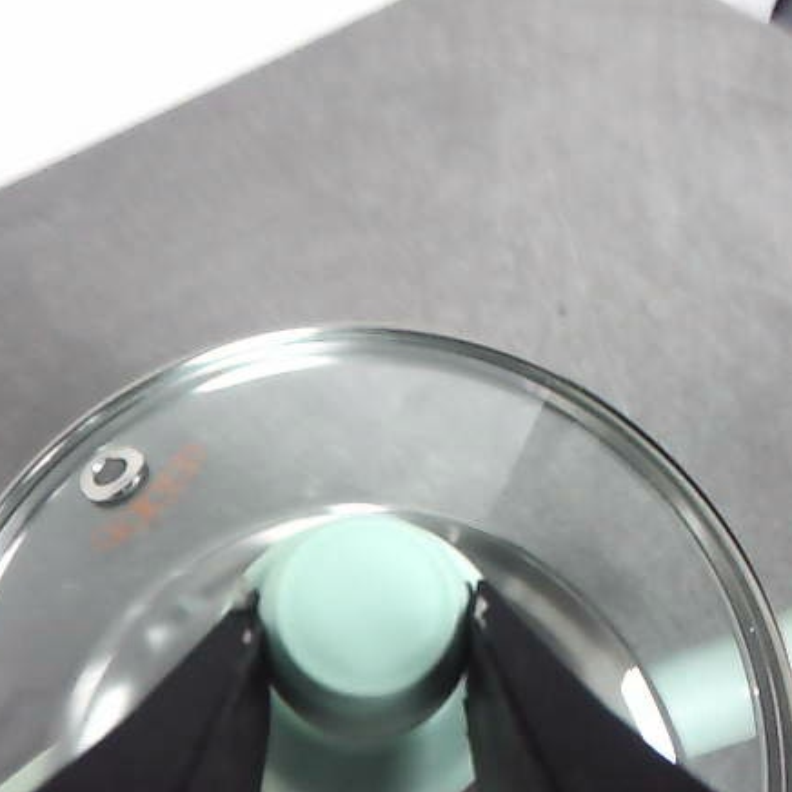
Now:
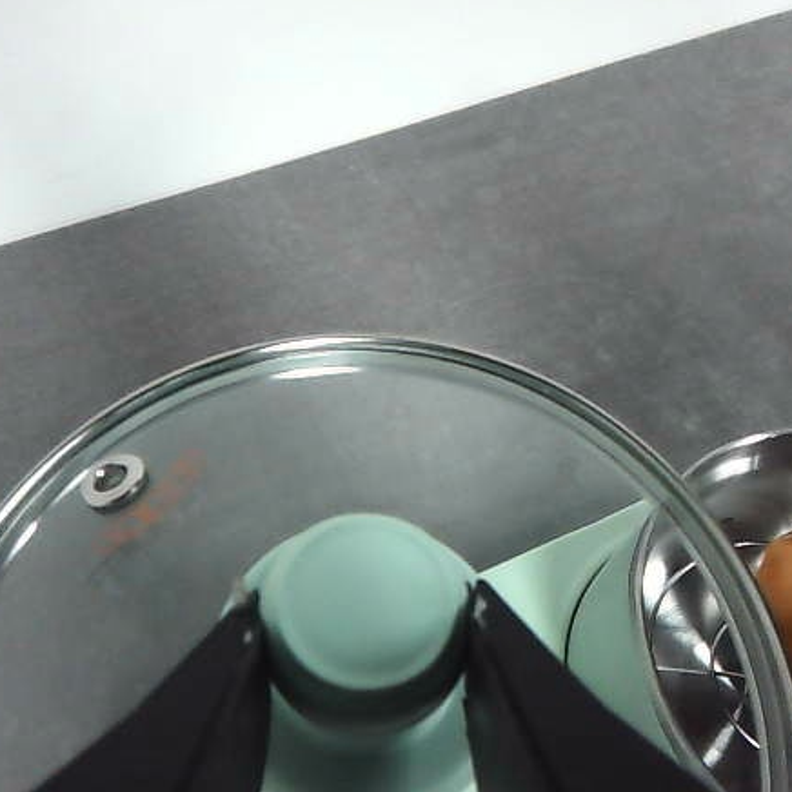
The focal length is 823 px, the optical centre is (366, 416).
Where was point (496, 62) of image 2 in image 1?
[36, 118]
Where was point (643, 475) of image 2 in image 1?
moved
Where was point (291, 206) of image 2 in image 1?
out of view
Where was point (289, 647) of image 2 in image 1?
moved
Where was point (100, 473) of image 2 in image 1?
moved
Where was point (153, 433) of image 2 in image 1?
moved
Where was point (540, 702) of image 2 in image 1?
on the gripper
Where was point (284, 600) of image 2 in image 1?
moved
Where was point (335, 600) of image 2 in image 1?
moved
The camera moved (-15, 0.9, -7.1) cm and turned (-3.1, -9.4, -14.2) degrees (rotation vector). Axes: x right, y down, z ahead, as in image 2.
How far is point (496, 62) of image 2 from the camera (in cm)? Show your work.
In image 1: (36, 118)
Lens distortion: small
Corrected for the turn = (36, 118) rotated by (3.1, 9.4, 14.2) degrees = (262, 26)
Disparity in x = 262 - 496 = -234 px
Pixels from centre = 262 - 366 = -104 px
Depth = (focal length * move right - pixels from centre * move ahead) / disparity = (823 * (-15) - (-104) * (-7.1)) / (-234) = (-12345 - 738.4) / (-234) = -13083.4 / (-234) = 55.9 cm
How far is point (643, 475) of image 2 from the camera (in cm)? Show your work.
In image 1: it moved, so can't triangulate
Estimated depth ≈ 17.4 cm
